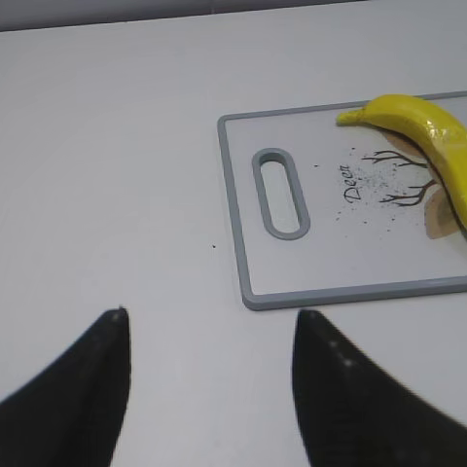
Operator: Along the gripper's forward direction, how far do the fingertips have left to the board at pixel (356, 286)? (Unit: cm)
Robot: About 22.8 cm.
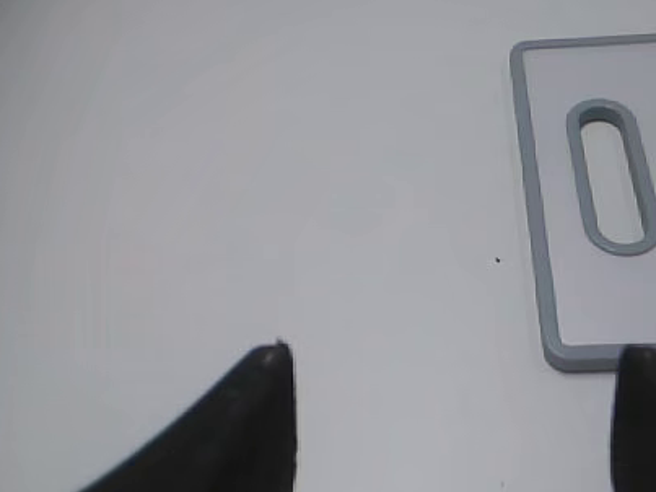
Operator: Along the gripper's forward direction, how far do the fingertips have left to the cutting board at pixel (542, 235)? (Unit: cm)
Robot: About 27.5 cm.
